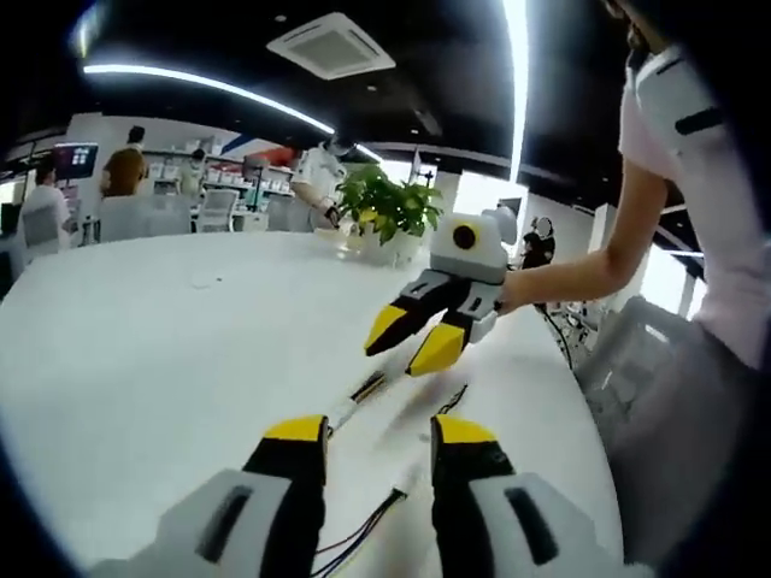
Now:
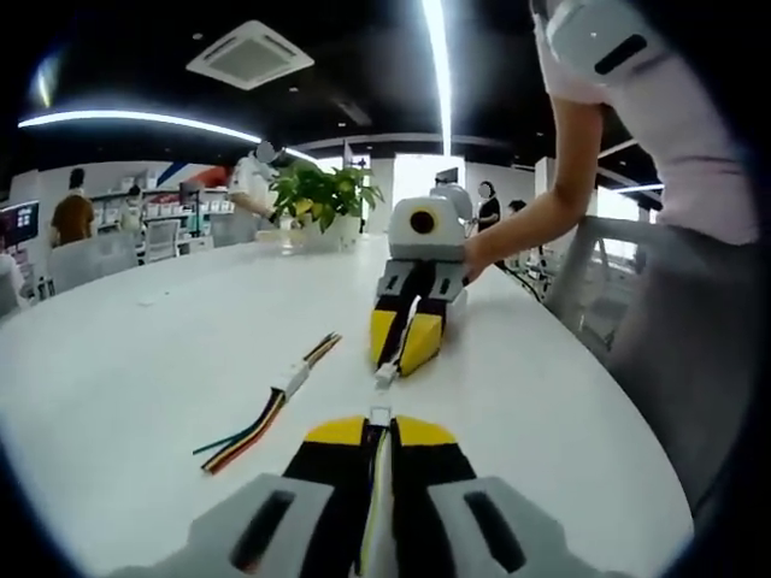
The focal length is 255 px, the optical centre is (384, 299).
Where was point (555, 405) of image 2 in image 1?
[553, 480]
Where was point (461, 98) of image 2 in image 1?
[535, 127]
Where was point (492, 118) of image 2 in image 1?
[562, 153]
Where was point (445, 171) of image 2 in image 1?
[508, 199]
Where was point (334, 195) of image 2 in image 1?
[398, 209]
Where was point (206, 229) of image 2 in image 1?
[263, 205]
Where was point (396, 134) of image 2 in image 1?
[466, 151]
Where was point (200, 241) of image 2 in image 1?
[256, 216]
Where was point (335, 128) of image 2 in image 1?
[408, 133]
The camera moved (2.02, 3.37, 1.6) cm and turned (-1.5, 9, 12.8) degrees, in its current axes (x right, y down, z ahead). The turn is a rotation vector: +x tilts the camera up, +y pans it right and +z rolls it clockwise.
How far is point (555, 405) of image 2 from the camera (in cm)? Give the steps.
In image 1: (553, 480)
Lens distortion: too large to triangulate
Depth by eye ≈ 12.8 cm
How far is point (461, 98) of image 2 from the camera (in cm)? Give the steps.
In image 1: (535, 127)
Lens distortion: too large to triangulate
Depth by eye ≈ 278.8 cm
